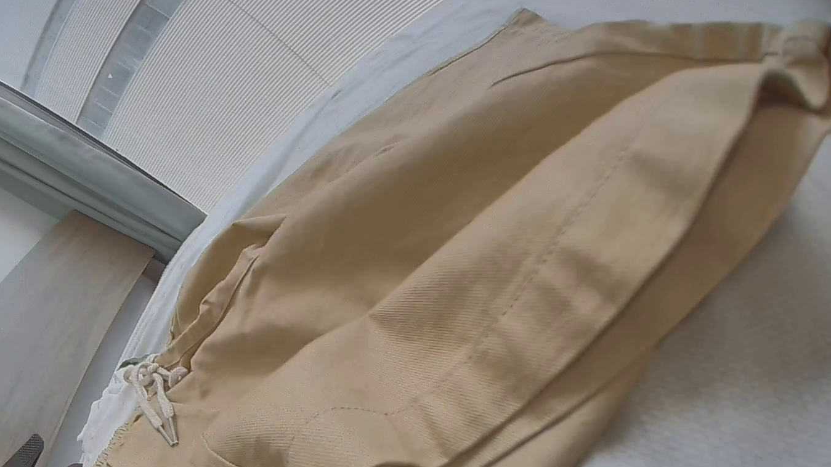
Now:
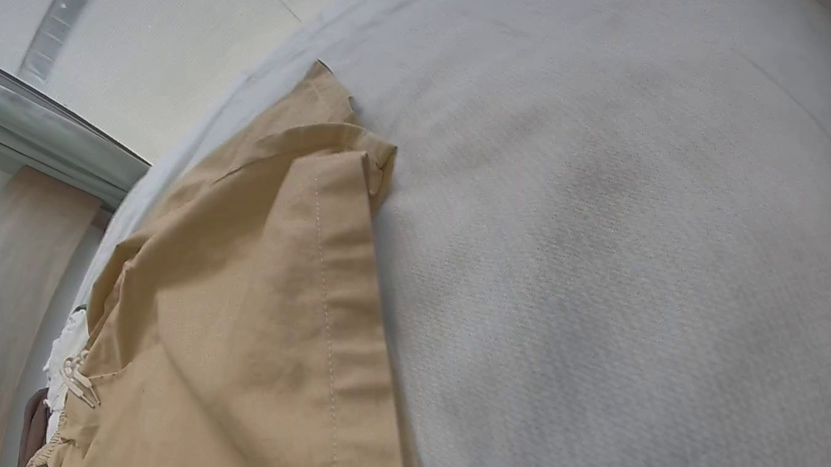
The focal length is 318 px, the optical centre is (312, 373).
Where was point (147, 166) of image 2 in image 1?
[204, 214]
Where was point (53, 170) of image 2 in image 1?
[103, 216]
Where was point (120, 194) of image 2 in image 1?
[175, 241]
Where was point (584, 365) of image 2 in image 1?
out of view
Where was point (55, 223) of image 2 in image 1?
[104, 271]
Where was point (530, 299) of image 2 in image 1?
out of view
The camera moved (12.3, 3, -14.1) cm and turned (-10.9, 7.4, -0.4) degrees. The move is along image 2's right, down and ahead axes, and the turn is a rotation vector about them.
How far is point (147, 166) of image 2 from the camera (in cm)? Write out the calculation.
Same point in image 1: (204, 214)
Lens distortion: too large to triangulate
Estimated depth ≈ 104.6 cm
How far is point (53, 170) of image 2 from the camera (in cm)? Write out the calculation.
Same point in image 1: (103, 216)
Lens distortion: too large to triangulate
Estimated depth ≈ 90.9 cm
